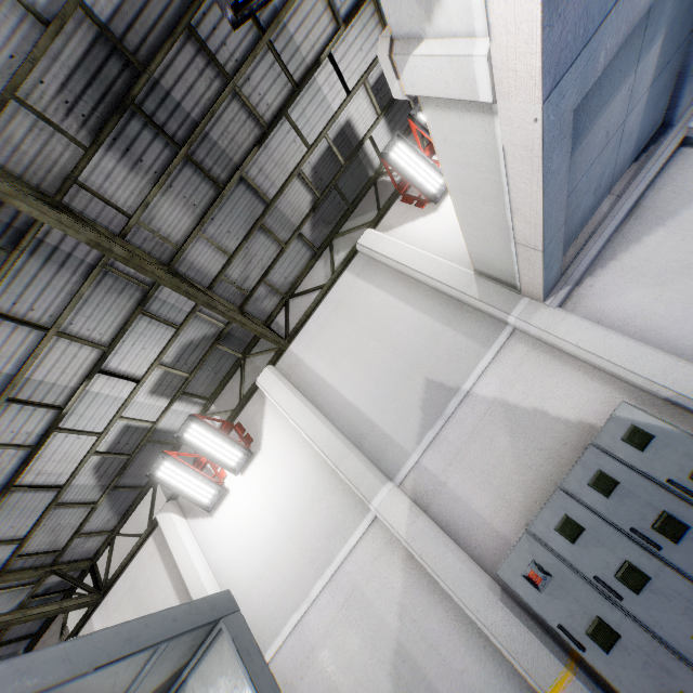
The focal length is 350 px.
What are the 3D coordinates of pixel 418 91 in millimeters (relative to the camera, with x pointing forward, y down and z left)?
(3389, -2494, -704)

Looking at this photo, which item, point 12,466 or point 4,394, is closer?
point 4,394

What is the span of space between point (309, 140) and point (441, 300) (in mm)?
4394

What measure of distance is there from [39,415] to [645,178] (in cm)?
1134

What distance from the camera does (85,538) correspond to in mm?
8594

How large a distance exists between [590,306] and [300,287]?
20.2 feet

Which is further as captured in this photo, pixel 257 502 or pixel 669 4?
pixel 257 502

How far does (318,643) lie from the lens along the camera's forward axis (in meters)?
5.78

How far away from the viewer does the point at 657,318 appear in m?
5.09

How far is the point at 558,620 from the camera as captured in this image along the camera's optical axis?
13.3 ft

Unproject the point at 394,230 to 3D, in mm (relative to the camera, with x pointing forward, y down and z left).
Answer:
(8008, -2690, -1114)

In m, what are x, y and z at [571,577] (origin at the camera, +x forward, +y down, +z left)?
(4.12, 2.75, -2.67)

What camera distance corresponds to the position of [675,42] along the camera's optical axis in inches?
172

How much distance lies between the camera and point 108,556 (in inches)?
346

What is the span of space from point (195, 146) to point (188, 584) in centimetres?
844

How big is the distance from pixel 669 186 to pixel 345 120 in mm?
6141

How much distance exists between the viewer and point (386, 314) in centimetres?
734

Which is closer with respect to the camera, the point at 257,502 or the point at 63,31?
the point at 63,31

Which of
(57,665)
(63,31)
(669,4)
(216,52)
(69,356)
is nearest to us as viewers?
(57,665)

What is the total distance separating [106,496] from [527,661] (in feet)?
29.7

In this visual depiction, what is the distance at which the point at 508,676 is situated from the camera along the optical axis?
4.55 meters

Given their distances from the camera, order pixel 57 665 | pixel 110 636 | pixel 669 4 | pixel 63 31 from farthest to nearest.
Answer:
1. pixel 63 31
2. pixel 669 4
3. pixel 110 636
4. pixel 57 665

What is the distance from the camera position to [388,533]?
5852 mm
